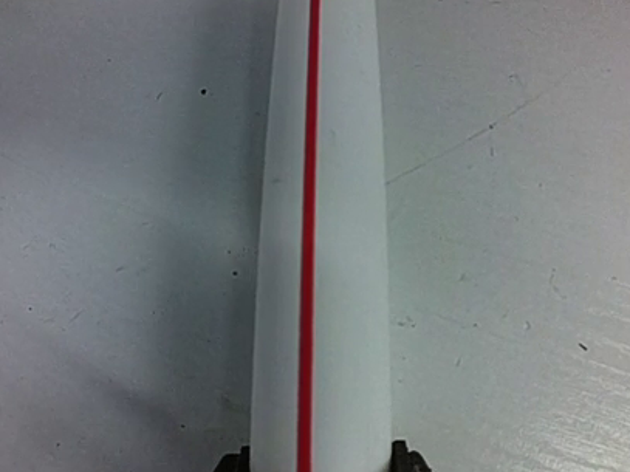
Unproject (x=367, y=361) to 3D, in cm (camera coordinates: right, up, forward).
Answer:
(0.9, -2.1, 8.6)

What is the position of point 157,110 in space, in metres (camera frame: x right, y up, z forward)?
(-0.046, 0.036, 0.147)

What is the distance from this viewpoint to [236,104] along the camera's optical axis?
0.141m

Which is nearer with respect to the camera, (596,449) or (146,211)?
(596,449)

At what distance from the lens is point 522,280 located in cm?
10.7

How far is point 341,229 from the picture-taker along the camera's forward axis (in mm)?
93

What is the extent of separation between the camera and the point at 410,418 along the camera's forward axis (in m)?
0.102

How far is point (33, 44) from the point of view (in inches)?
6.94

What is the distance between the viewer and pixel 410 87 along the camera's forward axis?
131mm

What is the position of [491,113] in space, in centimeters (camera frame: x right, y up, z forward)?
(4.4, 3.0, 12.4)

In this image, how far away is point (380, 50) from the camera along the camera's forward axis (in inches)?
5.44

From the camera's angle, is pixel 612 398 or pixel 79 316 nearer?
pixel 612 398

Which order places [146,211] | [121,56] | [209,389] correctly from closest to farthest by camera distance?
[209,389], [146,211], [121,56]

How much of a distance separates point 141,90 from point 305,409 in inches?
4.46

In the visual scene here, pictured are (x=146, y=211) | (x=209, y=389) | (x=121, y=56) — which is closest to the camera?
(x=209, y=389)

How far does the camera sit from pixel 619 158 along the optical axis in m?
0.112

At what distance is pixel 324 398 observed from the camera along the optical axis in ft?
0.265

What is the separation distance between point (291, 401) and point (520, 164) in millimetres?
76

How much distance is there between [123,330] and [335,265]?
6.3 cm

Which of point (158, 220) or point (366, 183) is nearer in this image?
point (366, 183)

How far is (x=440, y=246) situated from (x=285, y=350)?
0.046 metres

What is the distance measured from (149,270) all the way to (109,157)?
40mm

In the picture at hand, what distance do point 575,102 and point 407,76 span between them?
44mm
